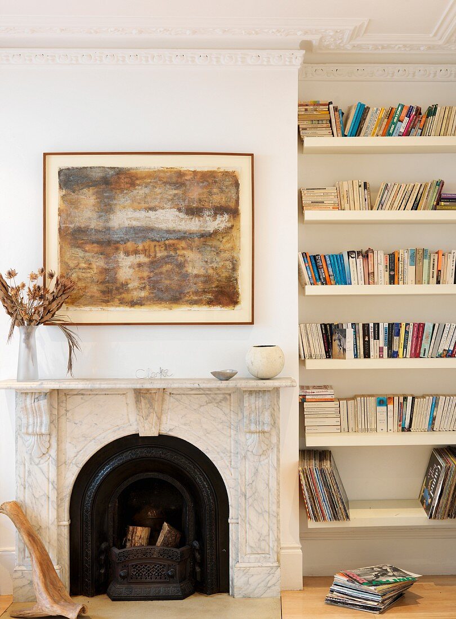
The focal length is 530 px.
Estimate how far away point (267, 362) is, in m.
2.629
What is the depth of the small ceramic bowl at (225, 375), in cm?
262.3
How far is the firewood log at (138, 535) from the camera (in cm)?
284.6
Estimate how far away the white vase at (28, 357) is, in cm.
263.7
